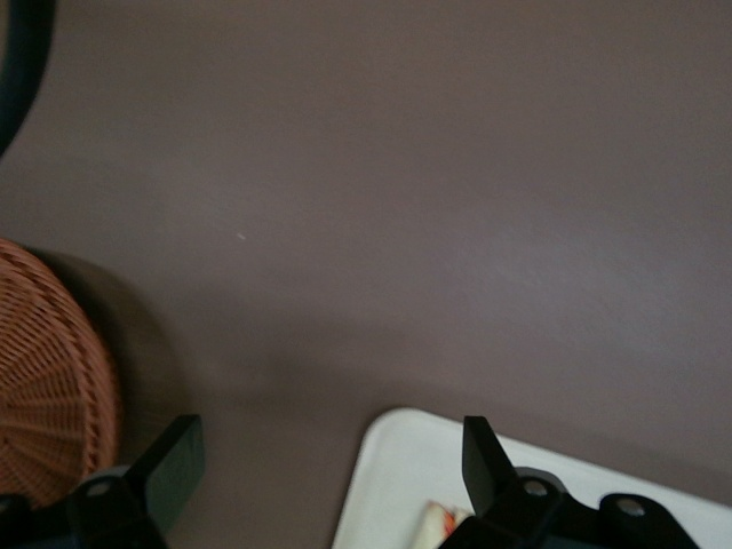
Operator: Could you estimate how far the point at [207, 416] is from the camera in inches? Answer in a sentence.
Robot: Looking through the camera, the point at [207, 416] is about 13.7 in away.
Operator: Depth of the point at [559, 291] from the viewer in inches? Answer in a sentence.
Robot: Looking through the camera, the point at [559, 291] is about 12.8 in away.
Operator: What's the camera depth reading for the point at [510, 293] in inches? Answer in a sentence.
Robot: Looking through the camera, the point at [510, 293] is about 13.0 in away.
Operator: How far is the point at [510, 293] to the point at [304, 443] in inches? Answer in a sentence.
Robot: A straight line from the point at [510, 293] to the point at [304, 443] would be 7.6 in long.
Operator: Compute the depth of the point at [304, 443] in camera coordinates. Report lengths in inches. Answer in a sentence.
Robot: From the viewpoint of this photo, the point at [304, 443] is 13.4 in away.
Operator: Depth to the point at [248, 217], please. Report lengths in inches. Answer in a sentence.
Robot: The point at [248, 217] appears at a camera distance of 13.8 in.
